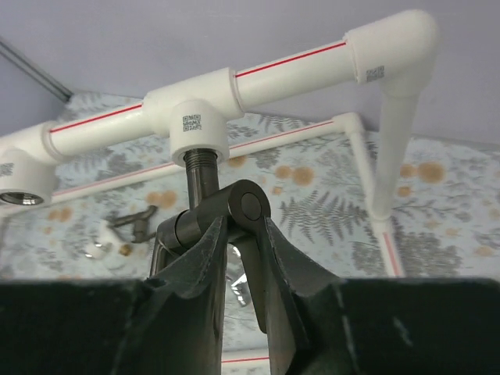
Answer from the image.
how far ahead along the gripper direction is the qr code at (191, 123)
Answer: About 6.8cm.
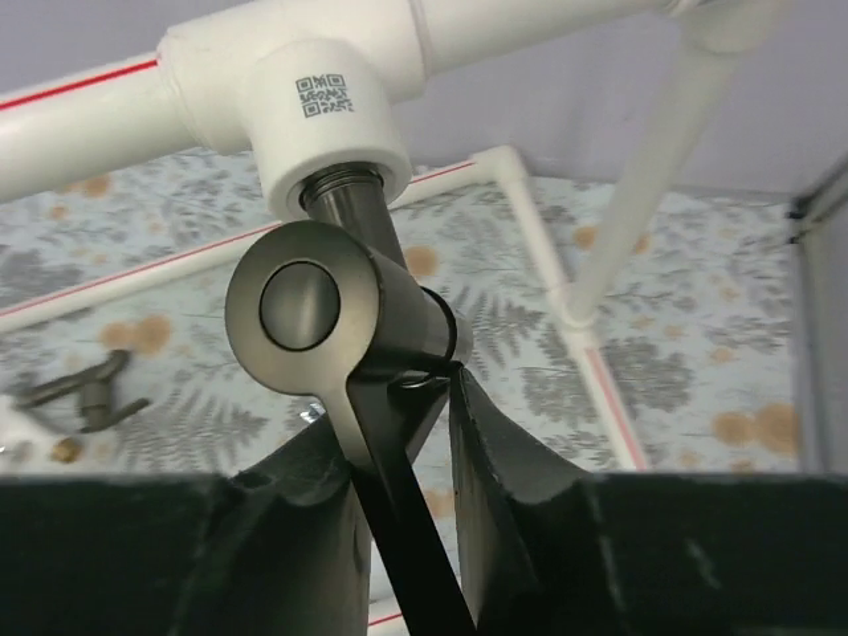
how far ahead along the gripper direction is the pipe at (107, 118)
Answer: About 3.9cm.
